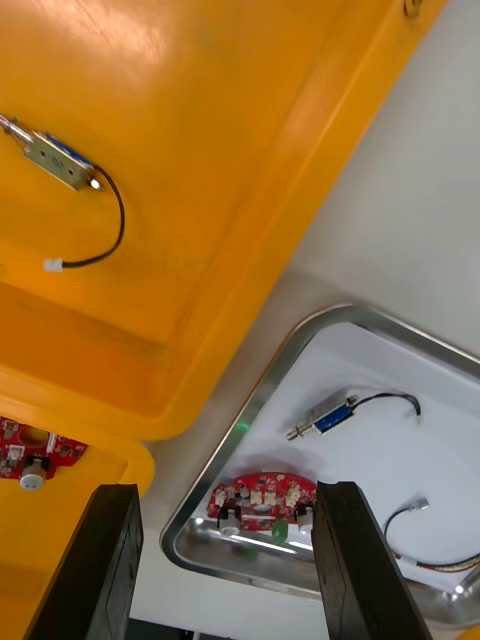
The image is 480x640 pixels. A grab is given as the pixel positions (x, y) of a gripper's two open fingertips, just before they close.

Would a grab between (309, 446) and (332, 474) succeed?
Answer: No

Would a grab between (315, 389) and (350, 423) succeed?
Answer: Yes

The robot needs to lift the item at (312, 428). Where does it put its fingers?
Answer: [[287, 403], [346, 431]]

